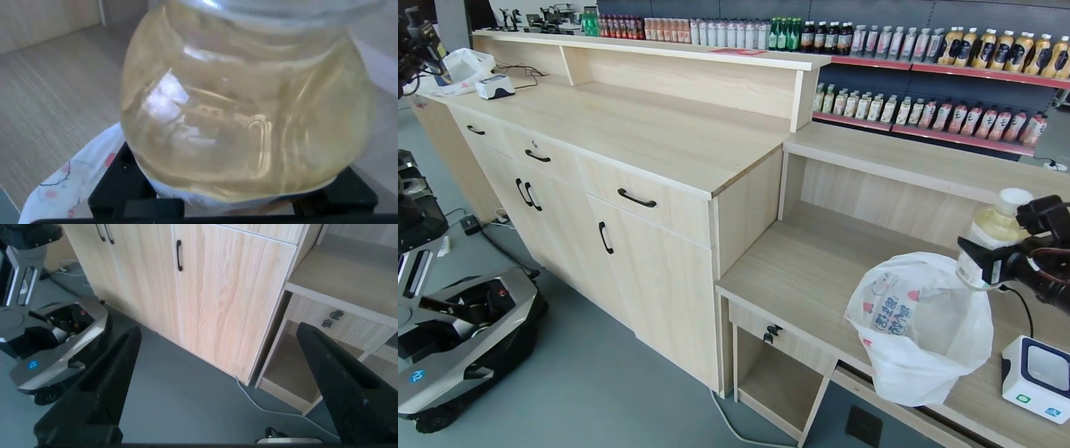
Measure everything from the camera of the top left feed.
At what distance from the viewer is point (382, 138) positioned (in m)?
0.366

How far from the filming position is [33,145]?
328 mm

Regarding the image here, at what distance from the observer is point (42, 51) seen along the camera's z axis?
0.441 m

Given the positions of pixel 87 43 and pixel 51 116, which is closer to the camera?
pixel 51 116

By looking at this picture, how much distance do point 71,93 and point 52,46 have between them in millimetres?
147

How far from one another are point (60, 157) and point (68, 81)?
0.167 metres

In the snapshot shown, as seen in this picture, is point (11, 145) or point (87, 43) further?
point (87, 43)

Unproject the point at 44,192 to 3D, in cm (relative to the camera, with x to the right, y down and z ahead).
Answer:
(-19.9, 10.5, 25.9)

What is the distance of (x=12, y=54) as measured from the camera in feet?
1.376

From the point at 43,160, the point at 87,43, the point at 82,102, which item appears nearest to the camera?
the point at 43,160

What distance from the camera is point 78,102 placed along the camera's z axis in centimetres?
38.8

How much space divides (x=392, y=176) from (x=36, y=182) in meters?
0.634

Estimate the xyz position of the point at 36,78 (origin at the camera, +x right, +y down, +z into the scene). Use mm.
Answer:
(-322, -65, 398)

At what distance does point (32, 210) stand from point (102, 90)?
23.7 centimetres

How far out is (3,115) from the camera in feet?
1.130

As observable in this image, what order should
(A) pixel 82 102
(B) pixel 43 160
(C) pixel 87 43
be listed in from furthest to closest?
(C) pixel 87 43 → (A) pixel 82 102 → (B) pixel 43 160

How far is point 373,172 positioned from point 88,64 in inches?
25.47

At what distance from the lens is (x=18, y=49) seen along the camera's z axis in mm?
432

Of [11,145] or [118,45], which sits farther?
[118,45]

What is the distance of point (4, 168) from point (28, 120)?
86 mm

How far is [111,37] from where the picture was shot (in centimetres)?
51.2

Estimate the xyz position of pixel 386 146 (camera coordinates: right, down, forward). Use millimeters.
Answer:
(348, 64, 369)

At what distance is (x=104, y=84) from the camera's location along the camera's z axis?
1.391ft
